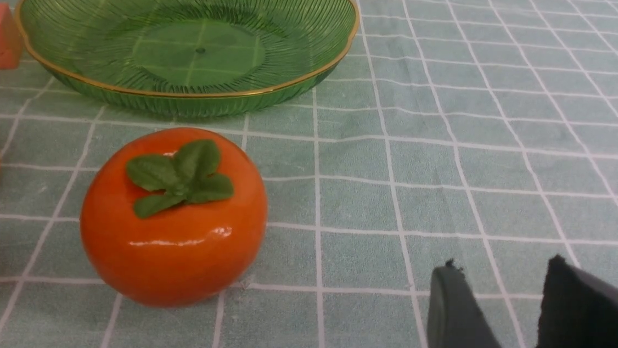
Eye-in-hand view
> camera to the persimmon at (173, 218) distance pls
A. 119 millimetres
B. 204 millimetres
B
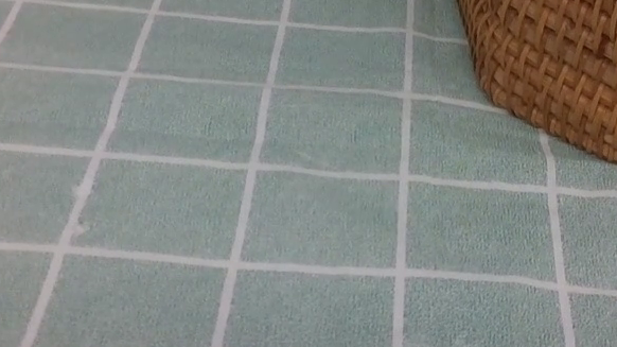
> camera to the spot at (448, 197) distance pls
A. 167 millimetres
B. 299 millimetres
B
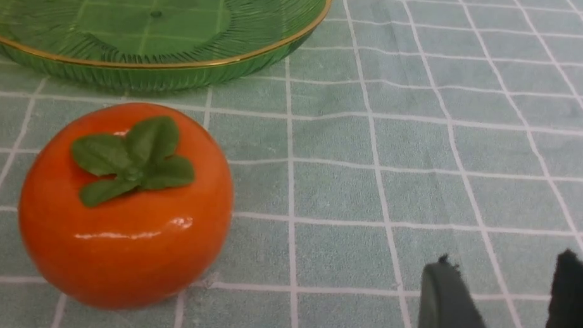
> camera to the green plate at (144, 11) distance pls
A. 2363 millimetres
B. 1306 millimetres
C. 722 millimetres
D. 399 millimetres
D
